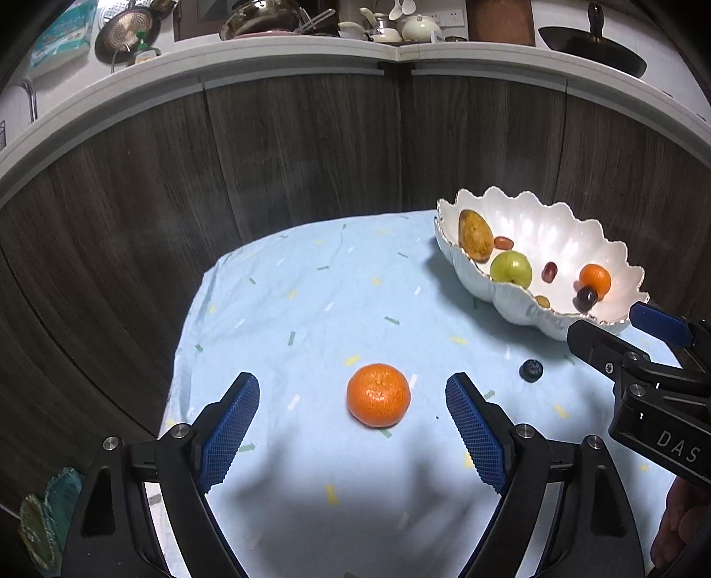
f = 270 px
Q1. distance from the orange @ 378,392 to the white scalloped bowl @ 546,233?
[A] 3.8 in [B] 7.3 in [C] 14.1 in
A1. [C] 14.1 in

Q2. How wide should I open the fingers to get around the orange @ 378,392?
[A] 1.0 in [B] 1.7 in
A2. [B] 1.7 in

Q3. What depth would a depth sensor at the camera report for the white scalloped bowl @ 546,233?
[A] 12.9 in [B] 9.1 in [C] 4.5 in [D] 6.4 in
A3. [A] 12.9 in

